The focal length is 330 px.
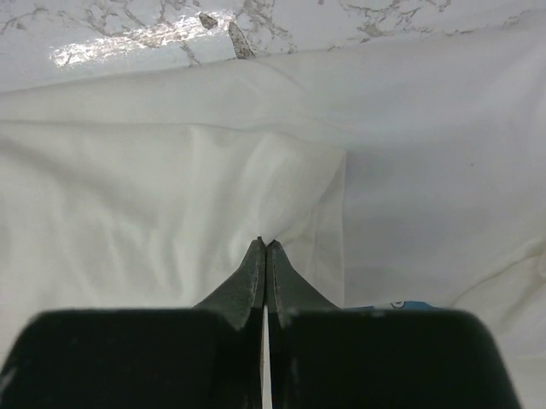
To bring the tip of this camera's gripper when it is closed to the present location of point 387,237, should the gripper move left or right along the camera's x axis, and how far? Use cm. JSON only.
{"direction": "right", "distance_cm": 6.3}

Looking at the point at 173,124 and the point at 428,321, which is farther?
the point at 173,124

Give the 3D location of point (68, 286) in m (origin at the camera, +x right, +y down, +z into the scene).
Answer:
(-0.093, 0.037, 0.152)

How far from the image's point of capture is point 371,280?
0.601ft

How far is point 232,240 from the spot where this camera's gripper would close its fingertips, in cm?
1.7

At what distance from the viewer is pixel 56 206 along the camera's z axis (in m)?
0.148

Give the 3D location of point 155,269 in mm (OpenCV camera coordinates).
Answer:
(-54, 30, 155)

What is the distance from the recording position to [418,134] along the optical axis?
0.161 meters

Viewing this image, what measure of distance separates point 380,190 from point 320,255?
0.045m

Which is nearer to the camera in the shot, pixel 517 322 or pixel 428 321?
pixel 428 321

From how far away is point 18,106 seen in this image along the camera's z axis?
155 millimetres

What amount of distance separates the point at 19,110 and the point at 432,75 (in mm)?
193

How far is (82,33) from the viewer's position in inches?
5.94

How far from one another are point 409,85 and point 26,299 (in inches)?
7.98

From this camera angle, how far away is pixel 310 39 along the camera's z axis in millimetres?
152

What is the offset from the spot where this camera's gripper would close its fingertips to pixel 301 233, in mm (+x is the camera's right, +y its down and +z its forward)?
(16, -8, 8)

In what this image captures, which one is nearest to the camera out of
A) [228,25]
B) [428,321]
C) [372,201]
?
[428,321]

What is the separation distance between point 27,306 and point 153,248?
0.063 metres

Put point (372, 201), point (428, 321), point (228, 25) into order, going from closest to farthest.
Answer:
point (428, 321) → point (228, 25) → point (372, 201)

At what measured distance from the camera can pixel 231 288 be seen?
93 millimetres

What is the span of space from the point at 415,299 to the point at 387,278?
0.070 ft

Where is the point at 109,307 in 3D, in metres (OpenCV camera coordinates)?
(-0.075, 0.048, 0.154)

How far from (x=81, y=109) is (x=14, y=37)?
4.4cm

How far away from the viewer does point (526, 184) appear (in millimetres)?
168

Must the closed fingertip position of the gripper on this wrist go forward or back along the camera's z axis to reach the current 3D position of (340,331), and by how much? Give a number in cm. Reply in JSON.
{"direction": "back", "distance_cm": 11.6}

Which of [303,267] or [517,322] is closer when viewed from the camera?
[303,267]

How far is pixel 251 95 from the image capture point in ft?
0.494
